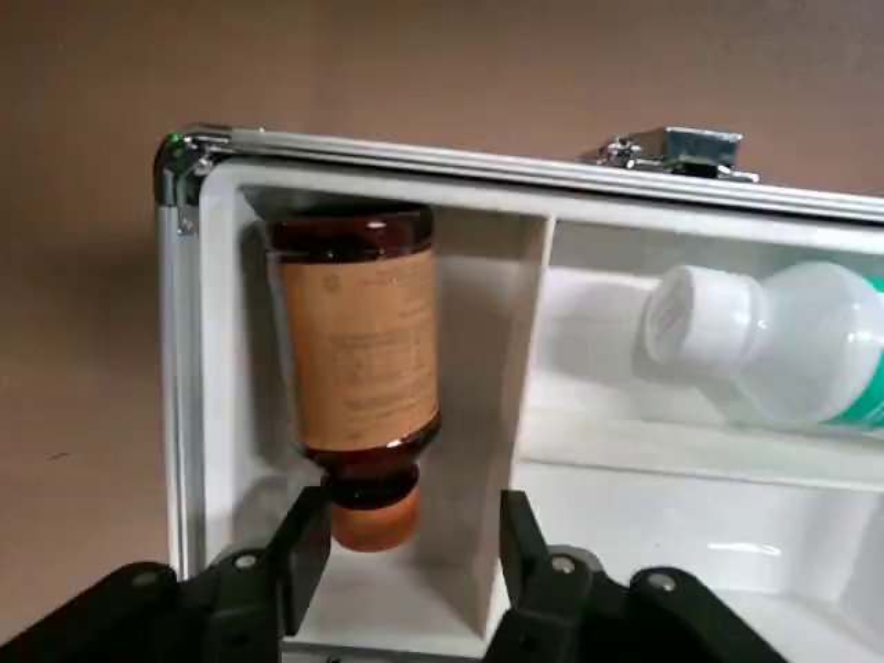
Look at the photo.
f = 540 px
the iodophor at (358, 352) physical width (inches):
1.4
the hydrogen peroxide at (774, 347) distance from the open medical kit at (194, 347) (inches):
5.9
